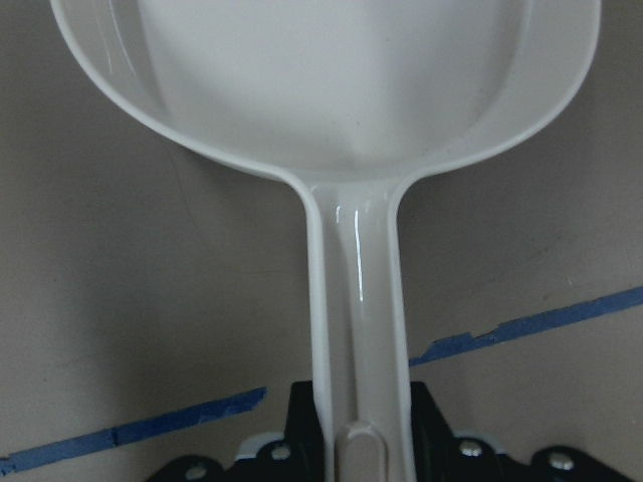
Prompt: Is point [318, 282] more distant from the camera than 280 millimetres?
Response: no

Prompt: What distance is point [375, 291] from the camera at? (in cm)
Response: Around 15.1 centimetres.

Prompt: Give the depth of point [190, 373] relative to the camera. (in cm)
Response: The camera is 23.4 centimetres from point [190, 373].

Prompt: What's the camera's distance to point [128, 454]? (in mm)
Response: I'd estimate 233 millimetres.

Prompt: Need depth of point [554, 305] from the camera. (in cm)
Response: Roughly 25.2 centimetres from the viewpoint.

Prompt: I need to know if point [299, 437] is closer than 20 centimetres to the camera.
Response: yes

